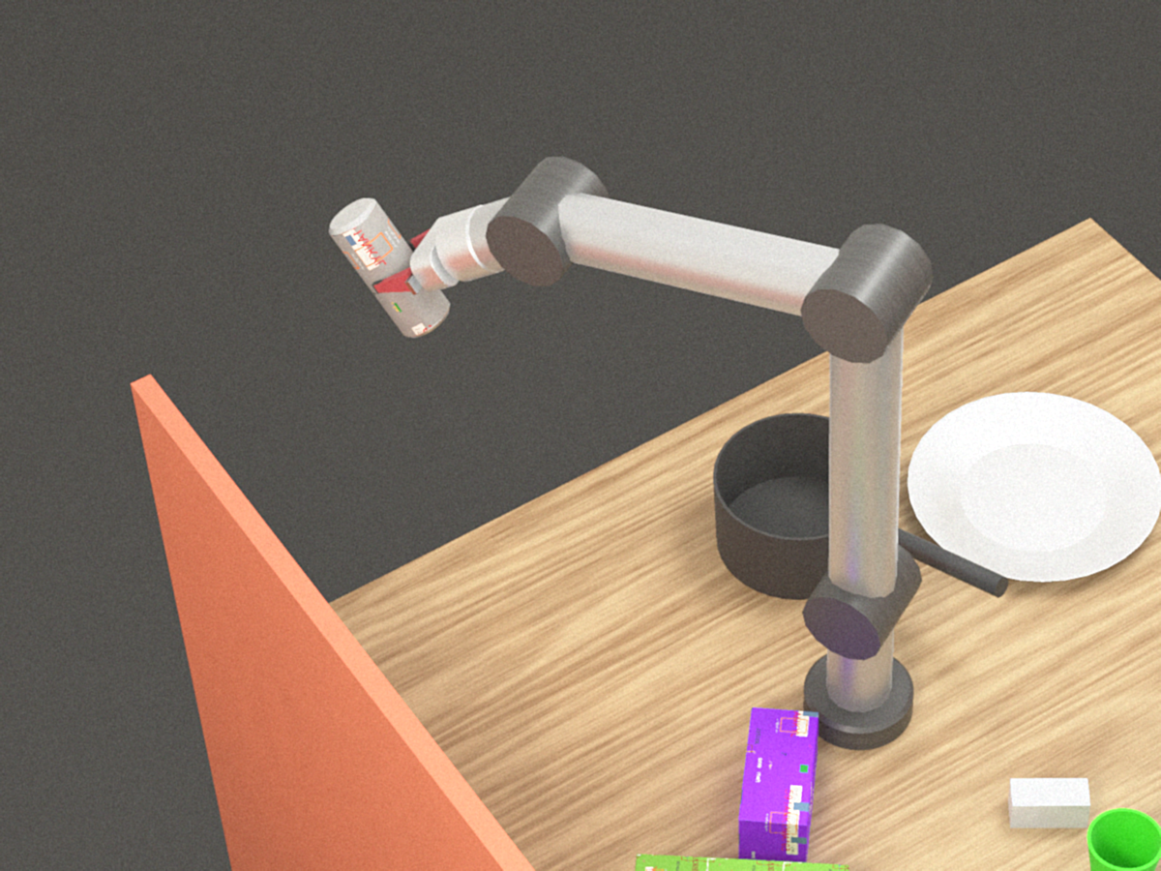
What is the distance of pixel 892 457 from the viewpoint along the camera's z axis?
2811 millimetres

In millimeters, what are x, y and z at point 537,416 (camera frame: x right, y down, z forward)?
(-57, -25, 4252)

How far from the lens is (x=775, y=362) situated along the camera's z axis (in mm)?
4302

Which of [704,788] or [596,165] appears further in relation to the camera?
[596,165]

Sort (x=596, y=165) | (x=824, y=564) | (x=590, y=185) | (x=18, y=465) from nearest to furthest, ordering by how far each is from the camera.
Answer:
(x=590, y=185) < (x=824, y=564) < (x=18, y=465) < (x=596, y=165)

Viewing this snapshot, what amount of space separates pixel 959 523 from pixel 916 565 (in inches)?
11.21

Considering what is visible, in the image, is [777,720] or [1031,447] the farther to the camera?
[1031,447]

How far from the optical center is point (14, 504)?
4.183 metres

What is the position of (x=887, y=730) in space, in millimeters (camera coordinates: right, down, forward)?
(293, 281, 3055)

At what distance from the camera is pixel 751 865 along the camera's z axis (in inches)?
114.39

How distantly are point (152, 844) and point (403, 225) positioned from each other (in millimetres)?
1082

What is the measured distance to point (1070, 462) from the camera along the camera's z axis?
330.6 centimetres

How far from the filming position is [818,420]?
324.3 cm

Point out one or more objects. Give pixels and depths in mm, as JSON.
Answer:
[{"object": "block", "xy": [1049, 802], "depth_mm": 2980}, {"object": "can", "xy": [384, 261], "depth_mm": 2985}]

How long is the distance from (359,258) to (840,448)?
0.502 meters

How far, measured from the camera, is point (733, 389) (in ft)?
14.014

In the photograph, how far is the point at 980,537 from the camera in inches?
127.54

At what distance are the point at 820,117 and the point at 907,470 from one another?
1405 mm
